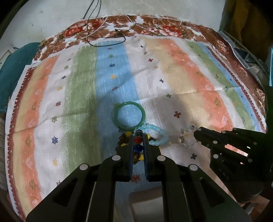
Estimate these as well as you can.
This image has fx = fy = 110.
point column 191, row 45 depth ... 48.7 cm
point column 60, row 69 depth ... 31.8 cm
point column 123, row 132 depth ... 23.4 cm
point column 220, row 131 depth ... 24.9 cm
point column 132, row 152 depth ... 8.9 cm
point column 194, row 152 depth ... 21.5 cm
